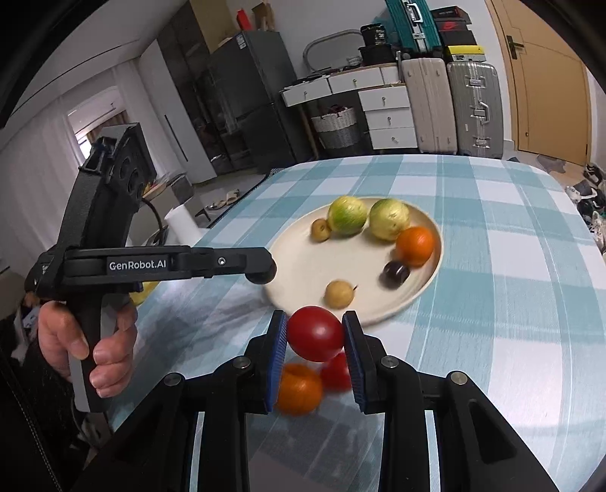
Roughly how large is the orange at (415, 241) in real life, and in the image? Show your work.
Real size ≈ 3.9 cm
Edges: (415, 226), (415, 267)
Apparent size = 267 - 226 = 41 px
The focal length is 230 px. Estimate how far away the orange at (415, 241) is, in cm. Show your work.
Depth = focal length × real size / apparent size = 230 × 3.9 / 41 = 21.9 cm
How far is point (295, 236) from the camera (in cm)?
30.8
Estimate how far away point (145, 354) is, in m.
0.247
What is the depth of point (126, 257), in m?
0.098
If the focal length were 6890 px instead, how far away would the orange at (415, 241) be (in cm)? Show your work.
Depth = focal length × real size / apparent size = 6890 × 3.9 / 41 = 655.4 cm
